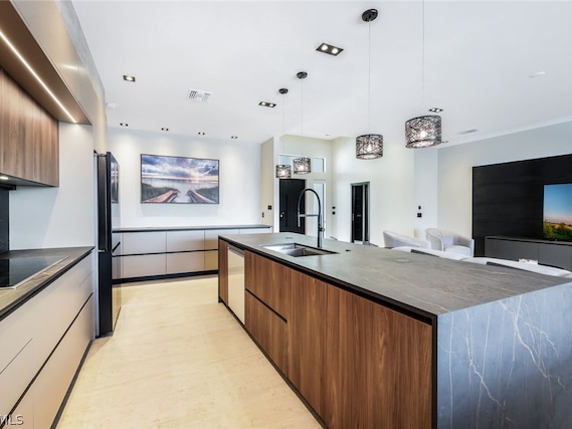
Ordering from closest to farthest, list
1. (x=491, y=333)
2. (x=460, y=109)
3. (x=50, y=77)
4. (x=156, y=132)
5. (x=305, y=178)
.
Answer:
(x=491, y=333) → (x=50, y=77) → (x=460, y=109) → (x=156, y=132) → (x=305, y=178)

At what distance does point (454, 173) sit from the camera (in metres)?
6.75

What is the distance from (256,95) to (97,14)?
2.00m

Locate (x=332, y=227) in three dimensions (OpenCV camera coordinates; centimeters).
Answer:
(139, 40, 852)

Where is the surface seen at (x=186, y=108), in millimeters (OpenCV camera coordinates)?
(-1521, -1621, 4155)

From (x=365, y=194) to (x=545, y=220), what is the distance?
12.1 feet

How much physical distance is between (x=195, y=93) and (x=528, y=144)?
616 cm

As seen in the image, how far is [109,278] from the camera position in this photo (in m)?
2.71

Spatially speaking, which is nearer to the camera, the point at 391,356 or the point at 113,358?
the point at 391,356

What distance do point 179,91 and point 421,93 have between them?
3289 mm

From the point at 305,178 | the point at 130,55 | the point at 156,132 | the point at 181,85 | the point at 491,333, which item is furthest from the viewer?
the point at 305,178

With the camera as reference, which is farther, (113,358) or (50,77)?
(113,358)

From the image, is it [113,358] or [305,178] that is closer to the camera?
[113,358]

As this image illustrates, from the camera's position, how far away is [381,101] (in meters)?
4.20

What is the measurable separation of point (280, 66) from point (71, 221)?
2621mm

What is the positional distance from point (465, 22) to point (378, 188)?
17.3ft

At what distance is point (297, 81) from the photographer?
3.42m

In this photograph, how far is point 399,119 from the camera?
4998 mm

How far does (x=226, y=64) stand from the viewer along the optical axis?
117 inches

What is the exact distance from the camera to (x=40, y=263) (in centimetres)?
174

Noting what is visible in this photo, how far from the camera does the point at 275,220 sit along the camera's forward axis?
5.91 metres

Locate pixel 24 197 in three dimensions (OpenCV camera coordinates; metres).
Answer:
(-2.27, -0.15, 2.31)

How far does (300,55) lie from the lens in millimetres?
2838
